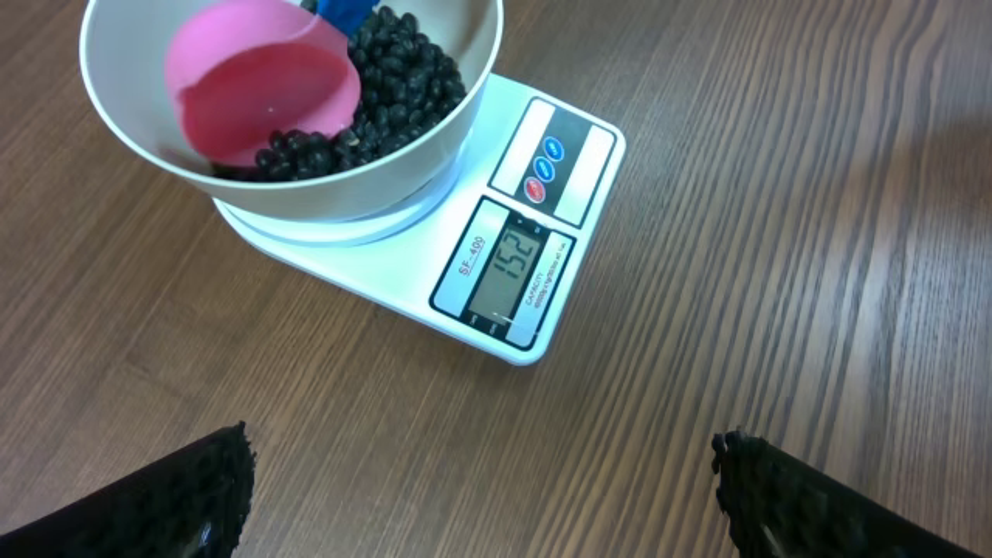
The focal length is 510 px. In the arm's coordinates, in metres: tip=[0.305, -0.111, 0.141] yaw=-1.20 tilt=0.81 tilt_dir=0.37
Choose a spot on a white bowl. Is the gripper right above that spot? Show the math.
White bowl: pixel (129, 25)
Where the gripper would land: (495, 462)
Gap right in the picture ≈ -0.160 m
Gap up in the picture ≈ 0.175 m
Picture right, in the arm's axes = (cos(yaw), sin(yaw)) = (cos(-1.20), sin(-1.20)) = (0.362, -0.932)
Picture up, in the arm's axes = (-sin(yaw), cos(yaw)) = (0.932, 0.362)
Move = gap right × picture right + gap up × picture up = -0.160 × (0.362, -0.932) + 0.175 × (0.932, 0.362) = (0.105, 0.212) m
New position = tip + move = (0.305, -0.111) + (0.105, 0.212) = (0.410, 0.101) m
Length of the move = √(0.105² + 0.212²) = 0.237 m
Lined up (within 0.02 m)? 0.237 ≥ 0.02, so no
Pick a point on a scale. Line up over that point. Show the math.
Scale: pixel (467, 256)
Where the gripper would land: (495, 462)
Gap right in the picture ≈ -0.015 m
Gap up in the picture ≈ 0.098 m
Picture right, in the arm's axes = (cos(yaw), sin(yaw)) = (cos(-1.20), sin(-1.20)) = (0.362, -0.932)
Picture up, in the arm's axes = (-sin(yaw), cos(yaw)) = (0.932, 0.362)
Move = gap right × picture right + gap up × picture up = -0.015 × (0.362, -0.932) + 0.098 × (0.932, 0.362) = (0.086, 0.049) m
New position = tip + move = (0.305, -0.111) + (0.086, 0.049) = (0.391, -0.062) m
Length of the move = √(0.086² + 0.049²) = 0.099 m
Lined up before moving (within 0.02 m)? 0.099 ≥ 0.02, so no
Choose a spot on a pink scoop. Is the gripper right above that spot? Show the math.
Pink scoop: pixel (259, 68)
Where the gripper would land: (495, 462)
Gap right in the picture ≈ -0.099 m
Gap up in the picture ≈ 0.151 m
Picture right, in the arm's axes = (cos(yaw), sin(yaw)) = (cos(-1.20), sin(-1.20)) = (0.362, -0.932)
Picture up, in the arm's axes = (-sin(yaw), cos(yaw)) = (0.932, 0.362)
Move = gap right × picture right + gap up × picture up = -0.099 × (0.362, -0.932) + 0.151 × (0.932, 0.362) = (0.105, 0.147) m
New position = tip + move = (0.305, -0.111) + (0.105, 0.147) = (0.410, 0.036) m
Length of the move = √(0.105² + 0.147²) = 0.181 m
Lined up (within 0.02 m)? 0.181 ≥ 0.02, so no
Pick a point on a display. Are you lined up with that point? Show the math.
Display: pixel (498, 293)
Where the gripper would land: (495, 462)
Gap right in the picture ≈ 0.001 m
Gap up in the picture ≈ 0.080 m
Picture right, in the arm's axes = (cos(yaw), sin(yaw)) = (cos(-1.20), sin(-1.20)) = (0.362, -0.932)
Picture up, in the arm's axes = (-sin(yaw), cos(yaw)) = (0.932, 0.362)
Move = gap right × picture right + gap up × picture up = 0.001 × (0.362, -0.932) + 0.080 × (0.932, 0.362) = (0.075, 0.028) m
New position = tip + move = (0.305, -0.111) + (0.075, 0.028) = (0.380, -0.083) m
Length of the move = √(0.075² + 0.028²) = 0.080 m
Lined up (within 0.02 m)? 0.080 ≥ 0.02, so no
